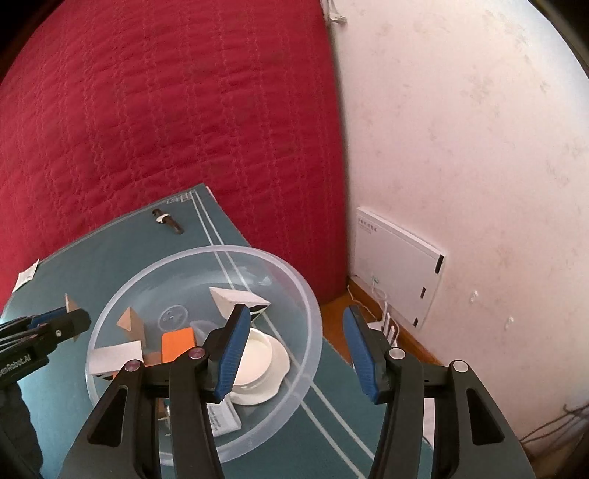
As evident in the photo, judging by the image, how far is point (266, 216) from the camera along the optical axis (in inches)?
29.18

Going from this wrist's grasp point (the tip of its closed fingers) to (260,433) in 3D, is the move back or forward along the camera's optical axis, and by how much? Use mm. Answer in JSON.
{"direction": "back", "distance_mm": 34}

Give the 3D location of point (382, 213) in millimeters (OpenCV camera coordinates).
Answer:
(311, -127, 750)

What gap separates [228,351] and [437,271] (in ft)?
2.219

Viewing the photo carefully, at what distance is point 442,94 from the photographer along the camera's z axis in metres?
0.367

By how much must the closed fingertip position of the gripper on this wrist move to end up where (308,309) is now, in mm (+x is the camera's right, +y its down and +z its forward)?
(10, 10, 43)

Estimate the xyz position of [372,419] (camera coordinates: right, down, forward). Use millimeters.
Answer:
(55, 118, 119)

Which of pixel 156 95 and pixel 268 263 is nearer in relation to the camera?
pixel 268 263

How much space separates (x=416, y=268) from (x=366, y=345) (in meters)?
0.687

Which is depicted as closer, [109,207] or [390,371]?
[390,371]

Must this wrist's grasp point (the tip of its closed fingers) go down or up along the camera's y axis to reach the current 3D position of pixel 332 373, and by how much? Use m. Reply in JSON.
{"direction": "down", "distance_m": 0.059}

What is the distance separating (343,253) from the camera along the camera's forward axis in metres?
1.005

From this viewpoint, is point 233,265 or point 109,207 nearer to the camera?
point 233,265

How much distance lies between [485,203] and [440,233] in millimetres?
176

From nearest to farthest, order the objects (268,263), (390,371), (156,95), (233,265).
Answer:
(390,371), (268,263), (233,265), (156,95)

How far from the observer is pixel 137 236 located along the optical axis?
1.265ft

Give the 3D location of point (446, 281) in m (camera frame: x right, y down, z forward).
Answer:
(0.463, 0.096, 0.573)

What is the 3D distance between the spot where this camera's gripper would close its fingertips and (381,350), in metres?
0.061

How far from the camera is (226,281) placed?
0.253 meters

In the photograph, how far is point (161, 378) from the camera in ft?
0.210

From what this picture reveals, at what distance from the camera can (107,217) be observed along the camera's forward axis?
49.1cm

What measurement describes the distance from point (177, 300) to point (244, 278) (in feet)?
0.273

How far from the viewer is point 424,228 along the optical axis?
0.602m

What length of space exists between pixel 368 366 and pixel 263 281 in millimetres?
175

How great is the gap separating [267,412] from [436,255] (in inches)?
24.65

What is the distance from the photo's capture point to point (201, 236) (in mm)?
349

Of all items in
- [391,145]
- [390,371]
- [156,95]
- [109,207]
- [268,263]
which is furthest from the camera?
[391,145]
